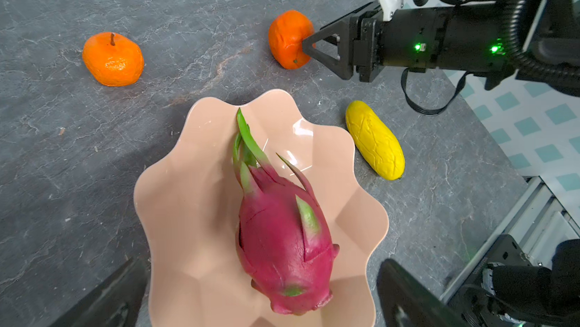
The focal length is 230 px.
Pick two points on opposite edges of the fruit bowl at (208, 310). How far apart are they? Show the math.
Actual size ≈ 24.1 cm
Opposite edges: (147, 239), (385, 212)
Size in the image = √((385 − 147)² + (239 − 212)²) = 240 px
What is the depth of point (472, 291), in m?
0.325
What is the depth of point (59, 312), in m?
0.201
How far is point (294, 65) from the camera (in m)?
0.375
